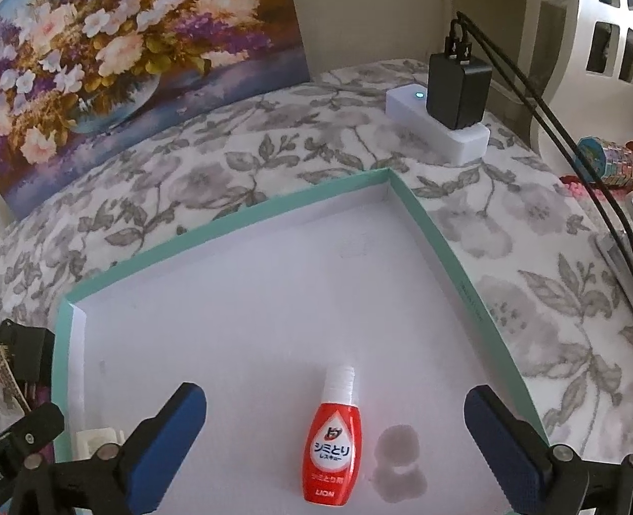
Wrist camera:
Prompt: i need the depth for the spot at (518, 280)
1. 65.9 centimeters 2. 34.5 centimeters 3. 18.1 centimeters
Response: 3

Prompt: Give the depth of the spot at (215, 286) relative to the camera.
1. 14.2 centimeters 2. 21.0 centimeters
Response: 2

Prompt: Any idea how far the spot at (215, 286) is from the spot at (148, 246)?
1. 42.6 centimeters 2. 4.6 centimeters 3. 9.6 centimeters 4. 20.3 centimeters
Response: 3

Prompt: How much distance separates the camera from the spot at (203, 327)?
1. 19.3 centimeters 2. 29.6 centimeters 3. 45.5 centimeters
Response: 1

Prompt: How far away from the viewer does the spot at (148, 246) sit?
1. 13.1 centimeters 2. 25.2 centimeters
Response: 2

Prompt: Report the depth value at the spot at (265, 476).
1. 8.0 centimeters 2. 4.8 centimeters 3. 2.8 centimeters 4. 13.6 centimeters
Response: 4

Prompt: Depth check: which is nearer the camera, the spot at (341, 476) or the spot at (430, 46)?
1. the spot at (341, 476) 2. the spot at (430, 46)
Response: 1

